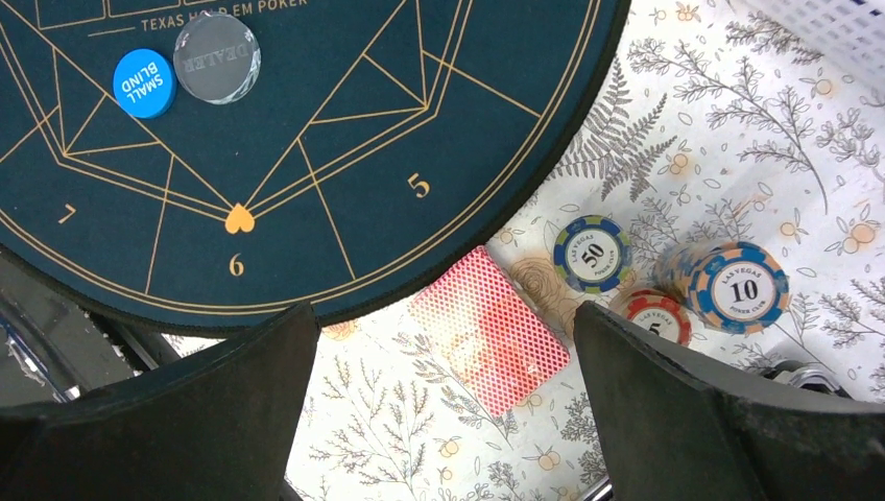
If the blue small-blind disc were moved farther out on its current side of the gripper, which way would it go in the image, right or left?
left

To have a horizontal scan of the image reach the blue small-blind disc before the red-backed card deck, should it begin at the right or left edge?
left

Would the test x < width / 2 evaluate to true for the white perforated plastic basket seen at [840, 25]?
no

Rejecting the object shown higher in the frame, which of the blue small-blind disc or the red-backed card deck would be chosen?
the red-backed card deck

